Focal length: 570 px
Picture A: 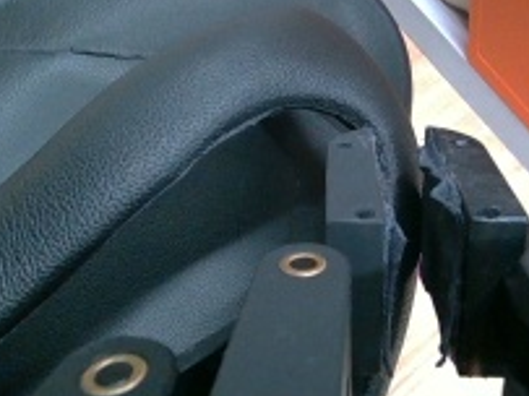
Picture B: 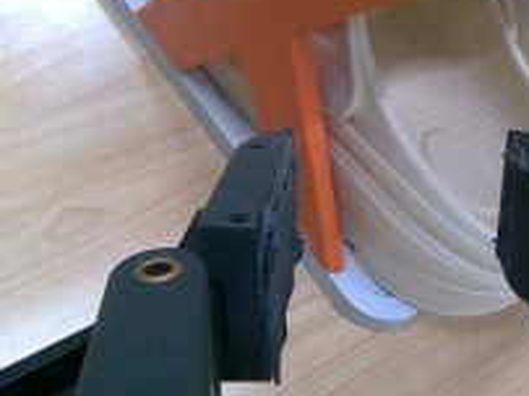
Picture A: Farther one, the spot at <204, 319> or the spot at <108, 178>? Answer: the spot at <204, 319>
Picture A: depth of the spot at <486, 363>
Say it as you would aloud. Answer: eighty-two millimetres
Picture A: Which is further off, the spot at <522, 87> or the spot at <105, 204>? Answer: the spot at <522, 87>
